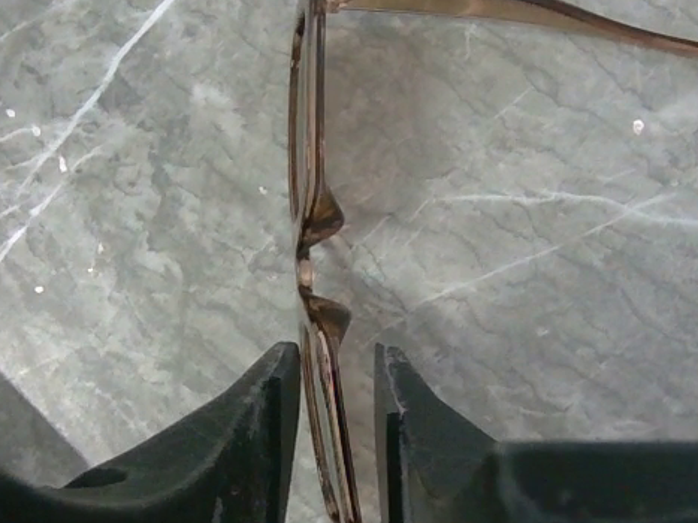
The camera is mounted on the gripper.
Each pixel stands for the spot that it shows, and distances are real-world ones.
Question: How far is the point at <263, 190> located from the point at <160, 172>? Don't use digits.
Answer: Thirty millimetres.

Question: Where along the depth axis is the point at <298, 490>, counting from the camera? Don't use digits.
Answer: One hundred seventy-nine millimetres.

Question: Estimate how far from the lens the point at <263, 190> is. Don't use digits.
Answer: One hundred eighty-four millimetres.

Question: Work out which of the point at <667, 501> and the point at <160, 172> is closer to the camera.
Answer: The point at <667, 501>.

